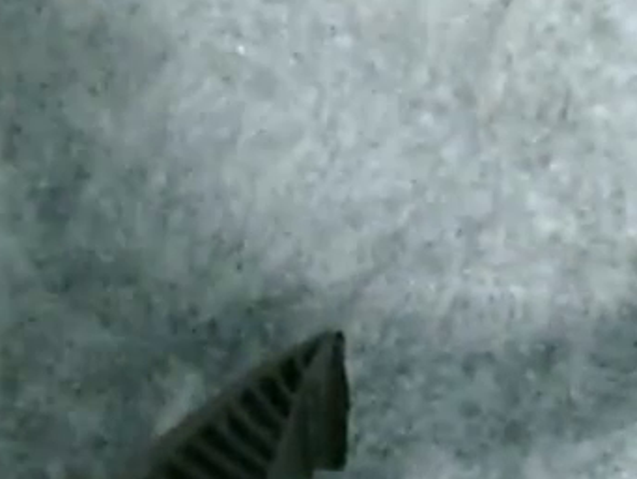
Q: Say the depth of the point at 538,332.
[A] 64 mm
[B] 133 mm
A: B
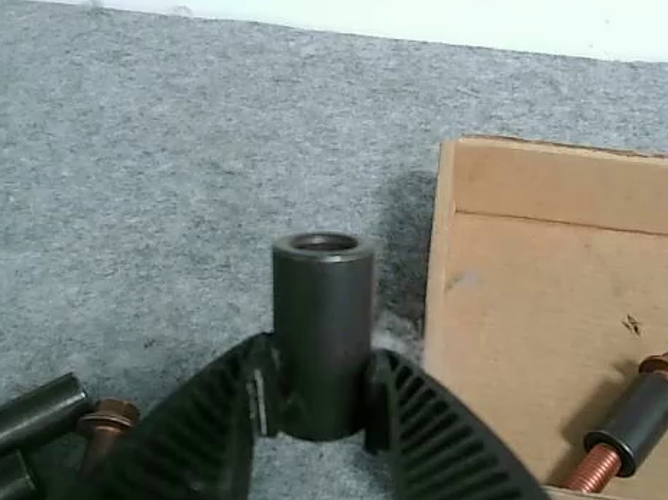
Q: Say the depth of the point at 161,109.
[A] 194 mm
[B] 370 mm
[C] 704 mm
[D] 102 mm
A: B
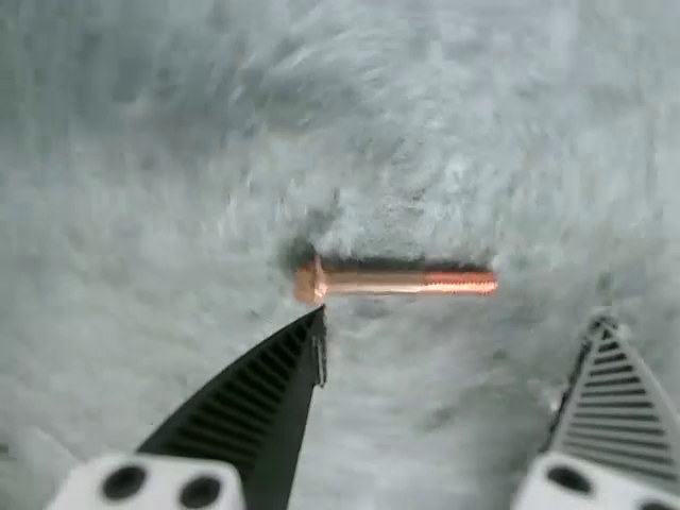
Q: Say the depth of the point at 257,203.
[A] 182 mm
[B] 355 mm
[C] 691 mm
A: A
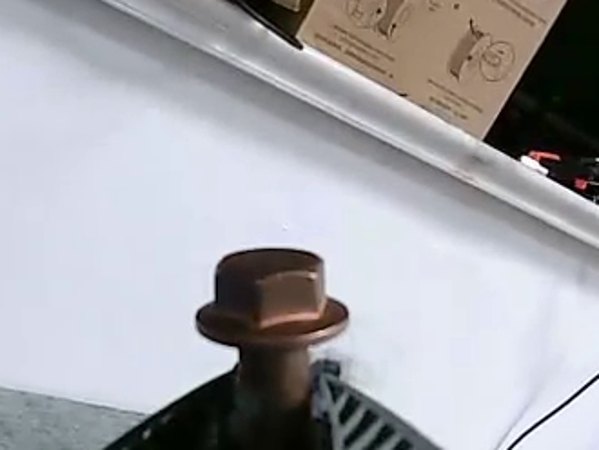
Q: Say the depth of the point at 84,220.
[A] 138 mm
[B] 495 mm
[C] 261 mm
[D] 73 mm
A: B
